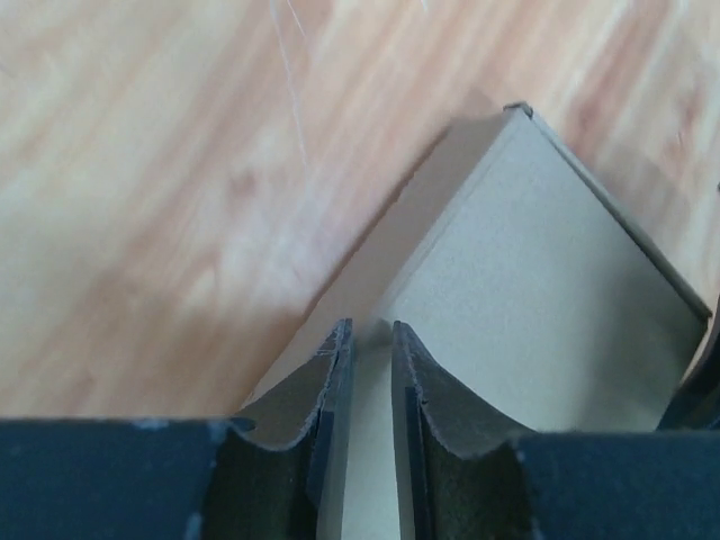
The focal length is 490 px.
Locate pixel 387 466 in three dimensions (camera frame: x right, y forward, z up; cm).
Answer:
(0.8, 14.5, -5.9)

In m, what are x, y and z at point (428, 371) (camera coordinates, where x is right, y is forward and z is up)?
(0.015, 0.103, -0.022)

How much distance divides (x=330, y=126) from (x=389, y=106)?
0.084ft

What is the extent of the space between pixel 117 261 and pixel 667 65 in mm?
262

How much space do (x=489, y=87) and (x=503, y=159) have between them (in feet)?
0.17

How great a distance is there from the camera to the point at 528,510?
3.1 centimetres

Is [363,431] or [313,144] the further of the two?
[313,144]

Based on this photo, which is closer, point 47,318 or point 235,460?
point 235,460

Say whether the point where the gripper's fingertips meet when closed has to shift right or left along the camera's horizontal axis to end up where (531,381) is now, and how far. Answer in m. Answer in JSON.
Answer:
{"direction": "right", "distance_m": 0.055}

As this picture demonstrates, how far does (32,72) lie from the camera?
147 millimetres

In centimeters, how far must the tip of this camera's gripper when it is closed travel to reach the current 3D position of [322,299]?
3.2

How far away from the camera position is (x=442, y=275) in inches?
6.02

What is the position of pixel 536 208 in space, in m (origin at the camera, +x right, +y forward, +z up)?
(0.062, 0.169, 0.022)

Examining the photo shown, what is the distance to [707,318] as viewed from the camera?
200mm

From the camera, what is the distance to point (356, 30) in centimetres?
18.1

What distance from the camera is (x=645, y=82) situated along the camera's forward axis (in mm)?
229

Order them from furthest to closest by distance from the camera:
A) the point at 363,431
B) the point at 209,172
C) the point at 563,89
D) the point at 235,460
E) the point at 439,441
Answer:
the point at 563,89 → the point at 209,172 → the point at 363,431 → the point at 439,441 → the point at 235,460

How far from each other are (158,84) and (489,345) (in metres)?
0.14

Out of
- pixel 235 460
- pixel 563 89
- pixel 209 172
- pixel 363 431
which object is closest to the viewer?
pixel 235 460

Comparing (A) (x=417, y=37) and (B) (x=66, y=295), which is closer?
(B) (x=66, y=295)

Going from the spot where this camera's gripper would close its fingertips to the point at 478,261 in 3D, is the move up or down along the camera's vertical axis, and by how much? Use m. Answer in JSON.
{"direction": "up", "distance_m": 0.022}

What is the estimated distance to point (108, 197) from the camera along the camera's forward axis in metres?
0.15

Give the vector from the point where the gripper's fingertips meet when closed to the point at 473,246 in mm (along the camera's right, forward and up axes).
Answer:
(33, 8, 26)

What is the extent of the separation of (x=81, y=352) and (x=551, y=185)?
0.544 ft

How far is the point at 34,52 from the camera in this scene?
148mm

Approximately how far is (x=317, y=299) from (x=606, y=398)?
4.51 inches

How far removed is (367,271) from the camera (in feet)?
0.54
